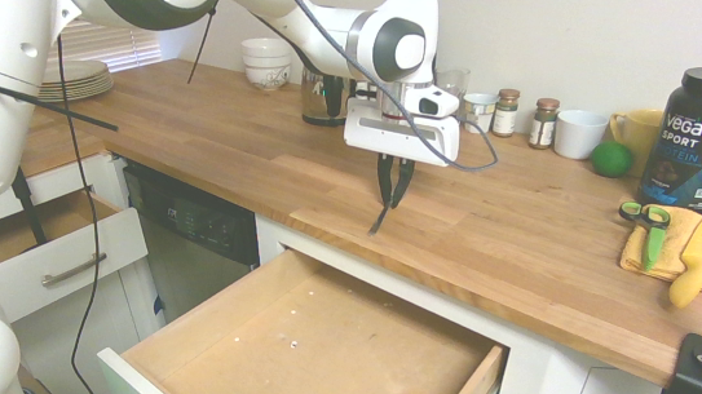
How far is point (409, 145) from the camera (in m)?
0.818
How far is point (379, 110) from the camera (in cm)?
82.6
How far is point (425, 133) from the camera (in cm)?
79.7
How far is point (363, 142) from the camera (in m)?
0.865
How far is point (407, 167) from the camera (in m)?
0.841
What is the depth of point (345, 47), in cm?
69.1
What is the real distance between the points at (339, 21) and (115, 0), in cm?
40.1
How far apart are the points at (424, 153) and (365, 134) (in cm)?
11.2
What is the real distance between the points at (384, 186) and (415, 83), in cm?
19.0
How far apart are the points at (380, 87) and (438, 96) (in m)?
0.090
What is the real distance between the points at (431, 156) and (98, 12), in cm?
53.7
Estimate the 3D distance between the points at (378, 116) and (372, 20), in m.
0.187
